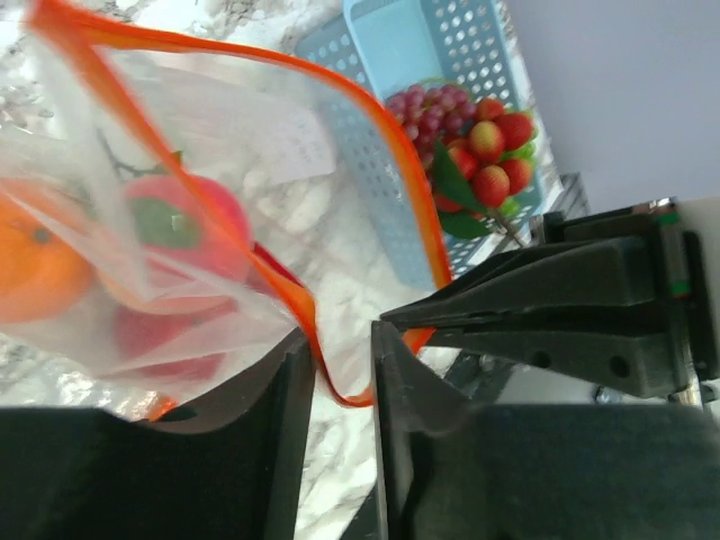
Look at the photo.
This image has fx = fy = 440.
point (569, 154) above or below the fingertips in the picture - Above
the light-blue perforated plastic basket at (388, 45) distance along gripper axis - 39.9 centimeters
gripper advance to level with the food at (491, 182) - 26.0 centimeters
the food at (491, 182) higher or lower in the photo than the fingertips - Higher
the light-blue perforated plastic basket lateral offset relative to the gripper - Right 3.6 centimeters
